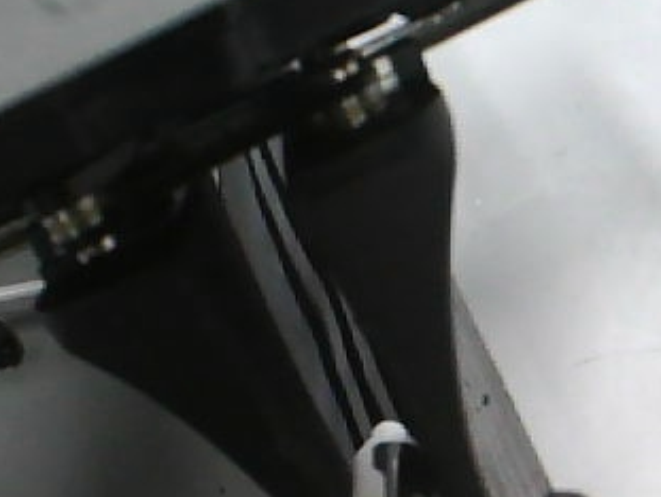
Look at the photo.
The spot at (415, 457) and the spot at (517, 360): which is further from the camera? The spot at (517, 360).
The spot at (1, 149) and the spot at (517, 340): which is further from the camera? The spot at (517, 340).
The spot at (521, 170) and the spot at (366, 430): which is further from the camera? The spot at (521, 170).
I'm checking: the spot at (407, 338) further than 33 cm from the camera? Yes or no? No.
